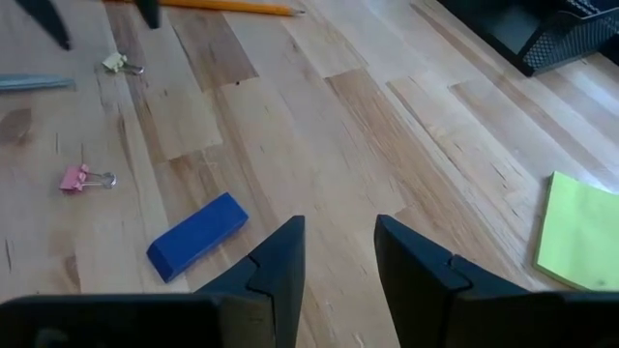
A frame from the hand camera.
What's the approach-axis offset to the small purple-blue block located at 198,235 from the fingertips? ~4.2cm
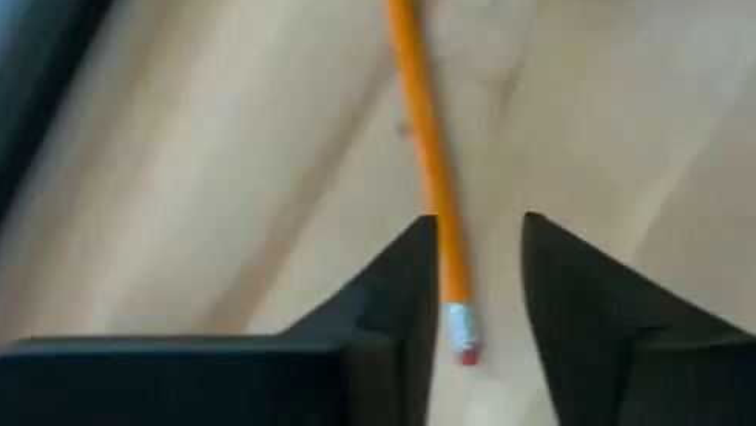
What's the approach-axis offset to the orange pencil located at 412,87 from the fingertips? ~5.2cm
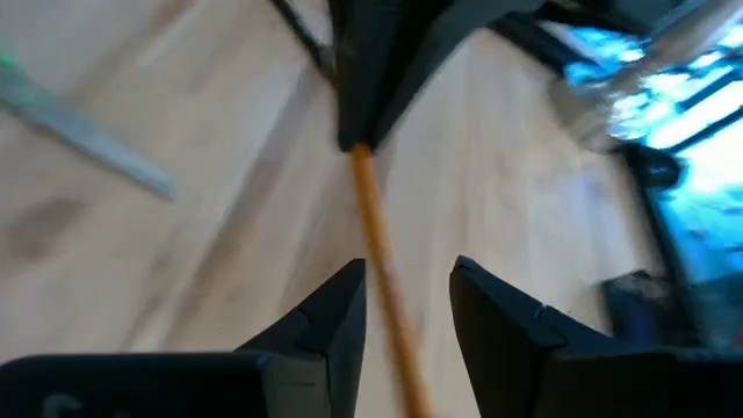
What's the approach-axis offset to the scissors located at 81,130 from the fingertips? ~9.3cm
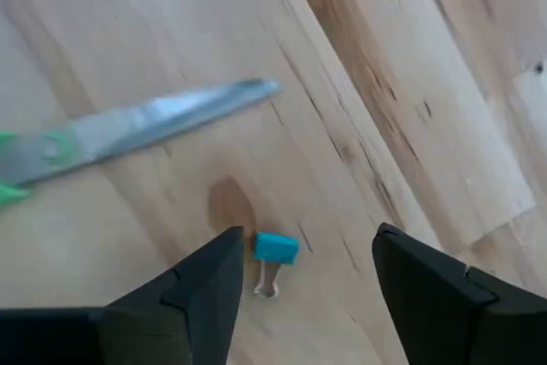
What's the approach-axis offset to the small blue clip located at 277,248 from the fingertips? ~1.1cm
